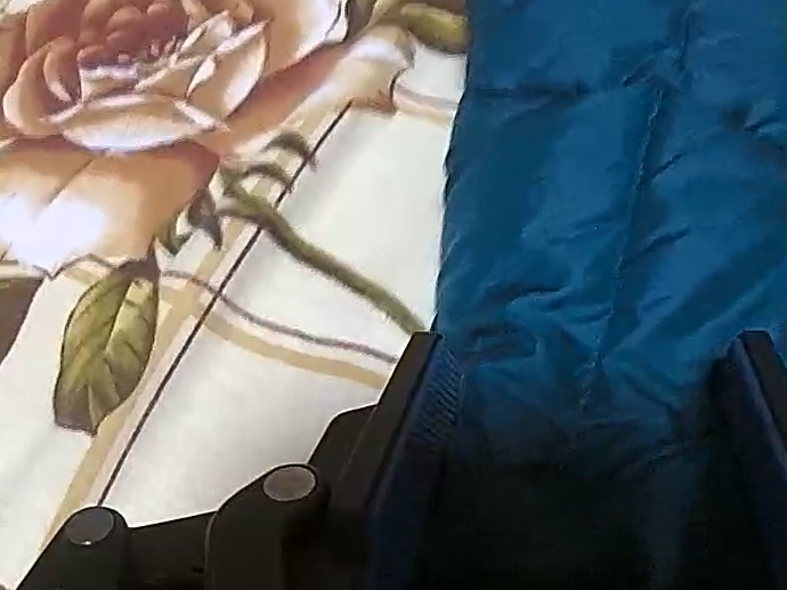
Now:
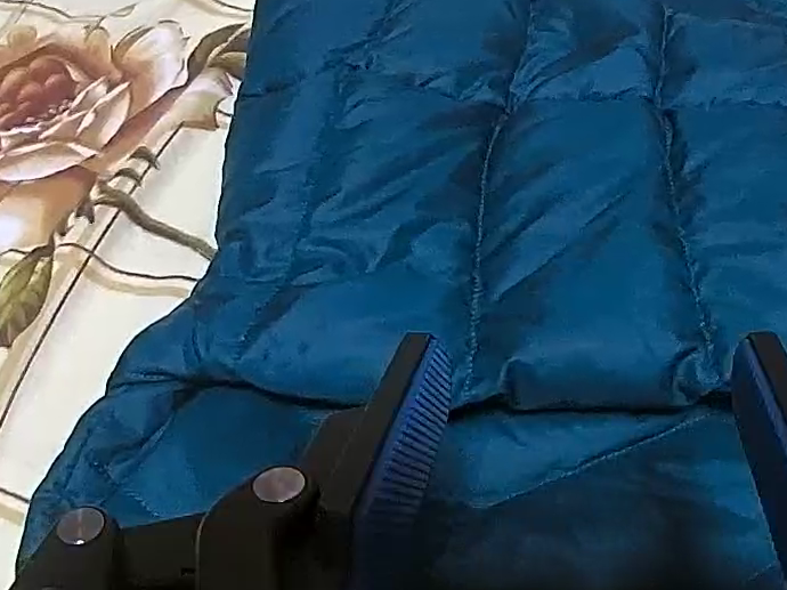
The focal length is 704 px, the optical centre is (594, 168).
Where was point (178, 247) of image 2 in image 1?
[350, 295]
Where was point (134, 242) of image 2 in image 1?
[280, 278]
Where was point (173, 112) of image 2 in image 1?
[336, 84]
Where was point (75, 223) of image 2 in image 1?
[189, 234]
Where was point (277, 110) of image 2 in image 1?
[541, 134]
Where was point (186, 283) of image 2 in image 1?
[365, 356]
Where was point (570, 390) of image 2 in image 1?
out of view
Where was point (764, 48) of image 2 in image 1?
out of view
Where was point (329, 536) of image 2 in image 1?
on the gripper
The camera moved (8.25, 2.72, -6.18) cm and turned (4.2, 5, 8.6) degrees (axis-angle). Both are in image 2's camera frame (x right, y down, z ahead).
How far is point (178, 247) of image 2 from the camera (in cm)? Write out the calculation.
Match in image 1: (350, 295)
Lens distortion: too large to triangulate
Estimated depth ~ 23.0 cm
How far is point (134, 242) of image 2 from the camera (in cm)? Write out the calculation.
Match in image 1: (280, 278)
Lens distortion: too large to triangulate
Estimated depth ~ 22.6 cm
